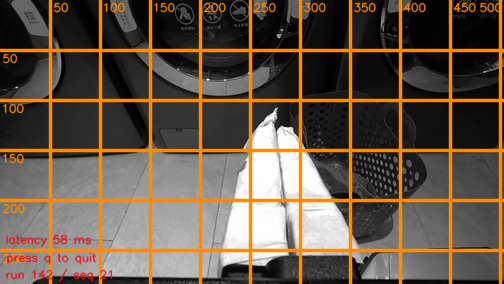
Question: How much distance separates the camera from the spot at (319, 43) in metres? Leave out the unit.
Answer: 0.754

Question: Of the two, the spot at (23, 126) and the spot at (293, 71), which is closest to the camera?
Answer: spot at (293, 71)

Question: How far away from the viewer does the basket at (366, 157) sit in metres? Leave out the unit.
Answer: 0.843

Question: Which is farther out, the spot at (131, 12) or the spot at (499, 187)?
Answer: spot at (499, 187)

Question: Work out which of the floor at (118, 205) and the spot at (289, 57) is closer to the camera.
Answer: spot at (289, 57)

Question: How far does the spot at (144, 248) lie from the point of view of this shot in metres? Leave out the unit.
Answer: 0.811

